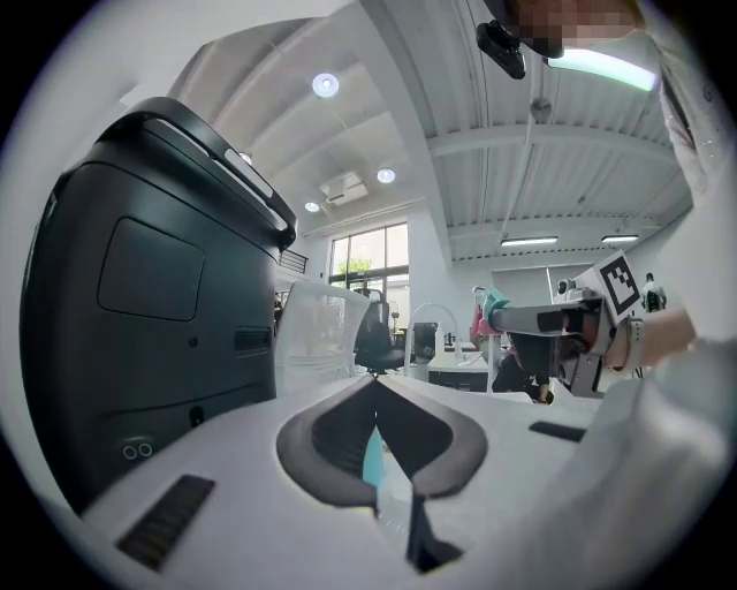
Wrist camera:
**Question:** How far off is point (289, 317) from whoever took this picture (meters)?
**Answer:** ~0.578 m.

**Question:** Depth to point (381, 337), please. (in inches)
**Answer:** ~71.5 in.

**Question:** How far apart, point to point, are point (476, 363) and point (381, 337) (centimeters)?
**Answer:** ~96.5 cm.

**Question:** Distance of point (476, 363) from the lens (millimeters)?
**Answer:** ~1100 mm.

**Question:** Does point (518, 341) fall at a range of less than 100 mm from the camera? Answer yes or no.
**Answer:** No.

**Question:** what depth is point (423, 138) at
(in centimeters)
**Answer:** ~120.9 cm.

